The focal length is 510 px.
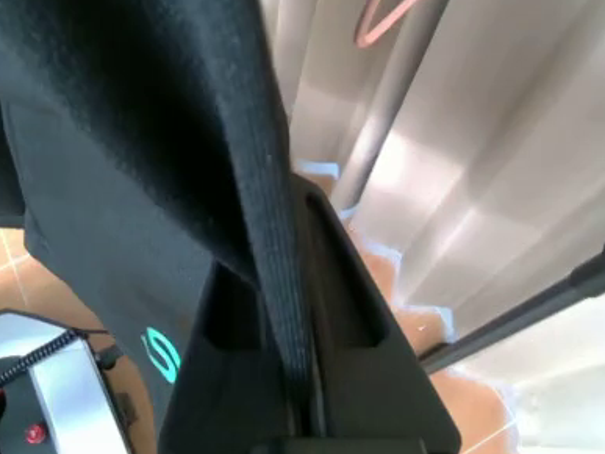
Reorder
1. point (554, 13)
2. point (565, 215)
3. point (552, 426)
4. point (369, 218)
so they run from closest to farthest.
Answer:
point (554, 13) < point (565, 215) < point (552, 426) < point (369, 218)

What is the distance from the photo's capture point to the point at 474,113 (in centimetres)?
78.5

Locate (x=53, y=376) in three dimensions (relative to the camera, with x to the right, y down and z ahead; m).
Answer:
(-0.427, 0.257, 0.823)

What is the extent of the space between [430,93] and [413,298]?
0.525m

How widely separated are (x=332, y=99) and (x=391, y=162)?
0.773 feet

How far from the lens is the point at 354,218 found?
1.211m

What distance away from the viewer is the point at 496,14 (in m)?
0.636

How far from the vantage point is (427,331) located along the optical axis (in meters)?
1.217

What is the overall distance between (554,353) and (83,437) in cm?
79.4

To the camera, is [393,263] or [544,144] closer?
[544,144]

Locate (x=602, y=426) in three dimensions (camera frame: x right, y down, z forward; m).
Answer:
(0.459, 0.308, 0.851)

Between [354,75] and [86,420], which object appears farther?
[354,75]

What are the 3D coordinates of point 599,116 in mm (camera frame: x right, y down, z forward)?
(320, -121, 590)

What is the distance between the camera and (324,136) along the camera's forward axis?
1.235m

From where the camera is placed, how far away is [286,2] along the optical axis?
43.14 inches

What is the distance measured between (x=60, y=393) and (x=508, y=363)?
2.691 feet

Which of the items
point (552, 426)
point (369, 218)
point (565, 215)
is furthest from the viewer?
point (369, 218)

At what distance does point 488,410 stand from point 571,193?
62.9 centimetres

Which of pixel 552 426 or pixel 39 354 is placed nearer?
pixel 39 354

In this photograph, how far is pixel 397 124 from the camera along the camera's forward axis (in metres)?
0.875

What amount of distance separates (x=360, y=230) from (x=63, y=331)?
0.703 m

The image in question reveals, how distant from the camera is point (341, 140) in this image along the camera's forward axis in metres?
1.229

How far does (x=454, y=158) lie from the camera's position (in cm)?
88.7
